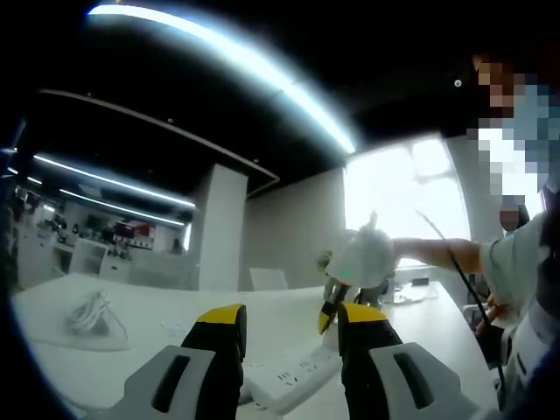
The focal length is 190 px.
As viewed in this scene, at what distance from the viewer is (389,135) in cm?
213.6

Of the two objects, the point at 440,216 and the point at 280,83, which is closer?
the point at 280,83

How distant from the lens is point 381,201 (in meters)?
2.21

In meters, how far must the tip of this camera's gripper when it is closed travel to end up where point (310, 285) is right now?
2.78

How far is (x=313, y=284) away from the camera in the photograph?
267.9 centimetres

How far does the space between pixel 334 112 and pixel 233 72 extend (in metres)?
1.31

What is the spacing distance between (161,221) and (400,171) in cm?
536.6

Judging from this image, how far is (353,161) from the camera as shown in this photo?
8.589 ft

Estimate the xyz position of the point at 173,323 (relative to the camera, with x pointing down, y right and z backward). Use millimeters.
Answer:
(253, -281, -342)

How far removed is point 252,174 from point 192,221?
57.09 inches

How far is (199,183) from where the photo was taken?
3267 mm

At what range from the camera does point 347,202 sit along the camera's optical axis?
2557mm

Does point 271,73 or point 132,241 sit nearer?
point 271,73

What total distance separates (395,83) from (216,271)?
3.54 m

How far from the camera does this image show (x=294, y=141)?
2604mm

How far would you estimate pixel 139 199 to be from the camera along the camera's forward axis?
366.4 cm

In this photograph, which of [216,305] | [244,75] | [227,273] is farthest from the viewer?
[227,273]

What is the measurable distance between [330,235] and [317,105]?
1785mm

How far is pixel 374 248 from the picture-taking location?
0.19 metres

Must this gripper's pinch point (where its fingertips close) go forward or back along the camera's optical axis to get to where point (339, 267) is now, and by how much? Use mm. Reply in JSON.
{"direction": "forward", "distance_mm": 89}

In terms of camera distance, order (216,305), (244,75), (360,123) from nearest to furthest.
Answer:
1. (216,305)
2. (244,75)
3. (360,123)

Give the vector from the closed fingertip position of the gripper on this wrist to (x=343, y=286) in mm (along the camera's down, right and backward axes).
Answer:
(53, 90, -145)

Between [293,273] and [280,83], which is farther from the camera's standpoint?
[293,273]

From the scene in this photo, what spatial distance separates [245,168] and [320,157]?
1.35 m

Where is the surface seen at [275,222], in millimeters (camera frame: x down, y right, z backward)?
(38, -241, -3608)

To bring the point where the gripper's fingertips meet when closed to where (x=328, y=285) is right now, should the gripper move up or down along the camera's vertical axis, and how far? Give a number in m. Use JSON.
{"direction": "down", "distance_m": 0.056}

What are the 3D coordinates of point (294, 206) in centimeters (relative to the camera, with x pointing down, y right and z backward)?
(-25.0, 12.4, -334.9)
